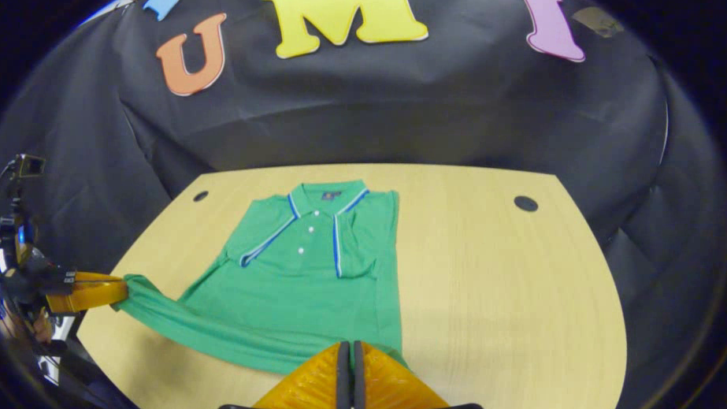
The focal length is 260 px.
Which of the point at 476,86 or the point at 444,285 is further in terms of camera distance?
the point at 476,86

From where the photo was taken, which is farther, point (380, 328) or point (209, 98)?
point (209, 98)

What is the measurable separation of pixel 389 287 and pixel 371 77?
491 mm

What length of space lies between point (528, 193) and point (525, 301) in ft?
1.031

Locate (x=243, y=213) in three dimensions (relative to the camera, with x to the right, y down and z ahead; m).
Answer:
(-0.284, 0.017, 0.554)

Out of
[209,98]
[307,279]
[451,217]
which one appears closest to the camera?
[307,279]

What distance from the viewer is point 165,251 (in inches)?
18.58

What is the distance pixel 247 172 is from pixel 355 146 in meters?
0.375

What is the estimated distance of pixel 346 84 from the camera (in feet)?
1.738

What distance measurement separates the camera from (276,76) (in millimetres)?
538

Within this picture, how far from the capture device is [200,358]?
24.6 cm

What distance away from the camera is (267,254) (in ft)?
1.382

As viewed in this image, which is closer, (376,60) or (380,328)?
(380,328)

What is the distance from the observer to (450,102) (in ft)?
1.650

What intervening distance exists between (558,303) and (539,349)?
0.089 metres

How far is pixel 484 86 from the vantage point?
1.478 ft

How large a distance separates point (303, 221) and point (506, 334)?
419 millimetres

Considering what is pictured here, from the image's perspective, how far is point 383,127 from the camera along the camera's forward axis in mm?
589

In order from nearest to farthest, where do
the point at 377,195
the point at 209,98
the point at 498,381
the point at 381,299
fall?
the point at 498,381 < the point at 381,299 < the point at 377,195 < the point at 209,98

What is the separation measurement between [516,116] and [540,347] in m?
0.522

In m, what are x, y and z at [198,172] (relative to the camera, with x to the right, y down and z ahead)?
(-0.616, -0.157, 0.799)

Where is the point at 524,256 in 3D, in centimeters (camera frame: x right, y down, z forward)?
(26.8, 8.6, 34.6)

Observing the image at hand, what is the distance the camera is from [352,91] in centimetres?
54.1
